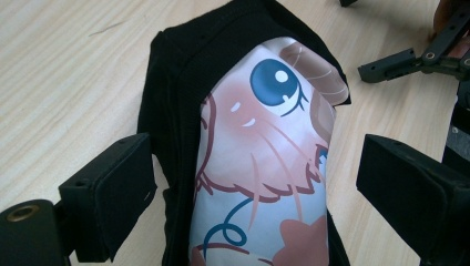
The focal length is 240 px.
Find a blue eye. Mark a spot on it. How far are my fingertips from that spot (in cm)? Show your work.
Where the fingertips would meet: at (255, 149), depth ≈ 11.4 cm
Blue eye: at (276, 88), depth ≈ 9.6 cm
Forward = object depth - fingertip depth = 9.6 - 11.4 = -1.8 cm
Right of the fingertips ≈ 0.7 cm
Down from the fingertips ≈ -2.5 cm
Total distance = √(forward² + right² + down²) = √((-1.8)² + 0.7² + (-2.5)²) = 3.2 cm
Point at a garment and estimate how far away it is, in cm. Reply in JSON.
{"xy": [197, 49], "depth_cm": 9.8}
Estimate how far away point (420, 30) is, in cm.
25.8
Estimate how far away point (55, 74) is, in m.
0.179
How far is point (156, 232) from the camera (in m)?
0.151
